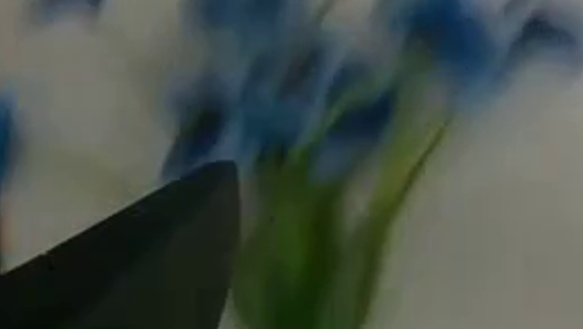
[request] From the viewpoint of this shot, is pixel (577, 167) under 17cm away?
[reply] nope
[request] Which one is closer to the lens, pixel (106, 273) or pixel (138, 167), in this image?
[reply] pixel (106, 273)
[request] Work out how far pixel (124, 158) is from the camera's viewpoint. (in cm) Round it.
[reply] 26
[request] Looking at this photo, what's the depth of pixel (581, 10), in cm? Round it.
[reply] 23
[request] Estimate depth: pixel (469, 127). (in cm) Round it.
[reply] 23
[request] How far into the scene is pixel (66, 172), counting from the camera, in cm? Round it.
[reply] 26
